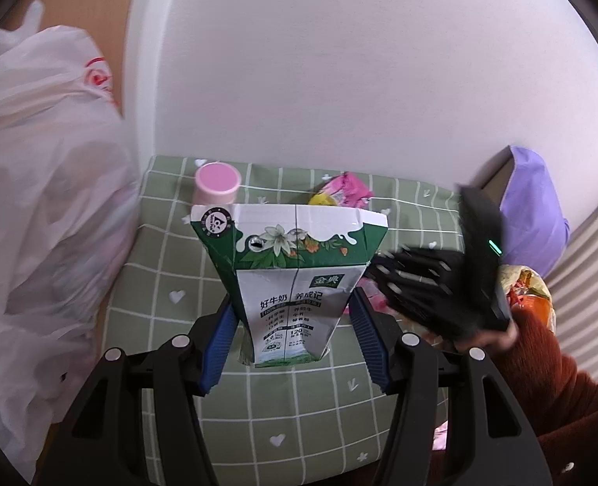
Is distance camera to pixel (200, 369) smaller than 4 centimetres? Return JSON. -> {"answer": false}
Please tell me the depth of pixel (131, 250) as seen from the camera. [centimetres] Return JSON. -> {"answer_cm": 21.2}
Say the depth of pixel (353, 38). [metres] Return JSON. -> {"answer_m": 0.189}
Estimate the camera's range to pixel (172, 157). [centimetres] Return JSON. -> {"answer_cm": 29.3}
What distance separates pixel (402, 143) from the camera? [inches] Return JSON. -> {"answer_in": 12.6}
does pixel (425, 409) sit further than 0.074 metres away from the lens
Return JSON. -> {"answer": false}
